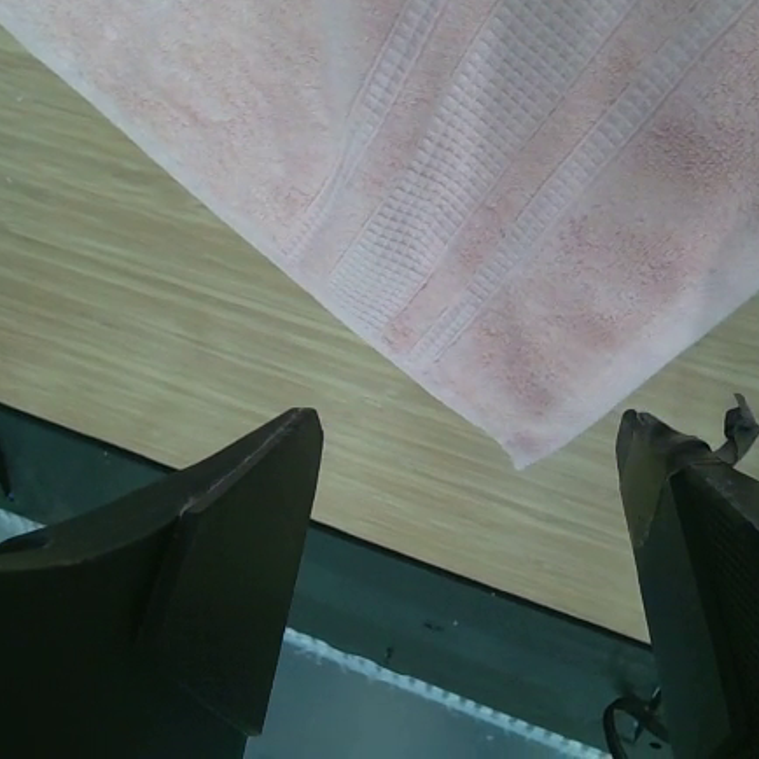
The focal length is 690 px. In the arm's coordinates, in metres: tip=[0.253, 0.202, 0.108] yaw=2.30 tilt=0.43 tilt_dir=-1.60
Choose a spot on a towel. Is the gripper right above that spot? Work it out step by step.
Towel: pixel (532, 146)
Going straight down, the gripper lands at: (562, 243)
Offset right in the picture ≈ -0.011 m
Offset up in the picture ≈ 0.031 m
Picture right, in the arm's axes = (cos(yaw), sin(yaw)) = (cos(2.30), sin(2.30)) = (-0.666, 0.746)
Picture up, in the arm's axes = (-sin(yaw), cos(yaw)) = (-0.746, -0.666)
Move = offset right × picture right + offset up × picture up = -0.011 × (-0.666, 0.746) + 0.031 × (-0.746, -0.666) = (-0.016, -0.029) m
New position = tip + move = (0.253, 0.202) + (-0.016, -0.029) = (0.237, 0.173) m
Length of the move = √((-0.016)² + (-0.029)²) = 0.033 m
Lined up (within 0.02 m)? 0.033 ≥ 0.02, so no
